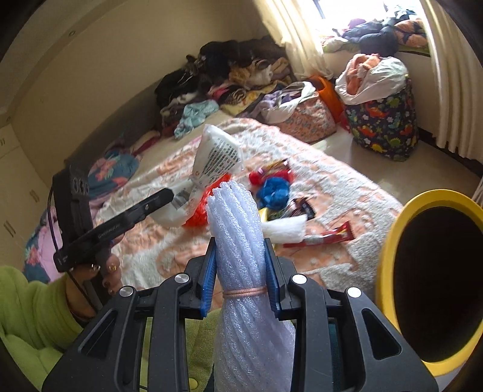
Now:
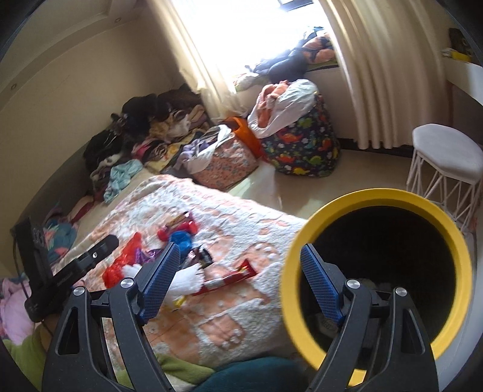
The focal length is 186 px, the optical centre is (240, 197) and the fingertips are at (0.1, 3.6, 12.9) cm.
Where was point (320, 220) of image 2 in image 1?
[417, 205]
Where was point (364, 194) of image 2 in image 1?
[452, 195]
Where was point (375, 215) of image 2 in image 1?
[454, 218]
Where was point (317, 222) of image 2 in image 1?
[415, 206]
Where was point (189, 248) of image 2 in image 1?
[287, 197]
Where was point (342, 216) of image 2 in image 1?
[430, 208]
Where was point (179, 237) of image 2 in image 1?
[276, 184]
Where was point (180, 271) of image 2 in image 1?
[281, 219]
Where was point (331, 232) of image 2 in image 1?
[419, 219]
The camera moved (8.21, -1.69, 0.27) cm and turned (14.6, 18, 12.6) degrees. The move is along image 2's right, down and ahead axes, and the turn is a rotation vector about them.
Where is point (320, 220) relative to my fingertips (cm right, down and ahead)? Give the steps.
Match in image 1: (417, 205)
Lens distortion: too large to triangulate
Depth by eye ≈ 23.9 cm
Right of the camera ≈ 11.1 cm
Down from the camera ≈ 3.1 cm
Offset = (right, down, depth) - fingertips = (11.1, 3.1, 23.9) - (0.1, 3.6, 12.9) = (11.0, -0.5, 11.0) cm
Between the fingers? no
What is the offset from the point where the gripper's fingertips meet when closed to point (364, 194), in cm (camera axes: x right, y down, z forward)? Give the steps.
Match in image 1: (452, 195)
Lens distortion: too large to triangulate
Depth by eye ≈ 23.8 cm
Right of the camera ≈ 18.9 cm
Down from the camera ≈ -0.6 cm
Offset = (right, down, depth) - fingertips = (18.9, -0.6, 23.8) - (0.1, 3.6, 12.9) = (18.8, -4.2, 10.9) cm
Between the fingers? no
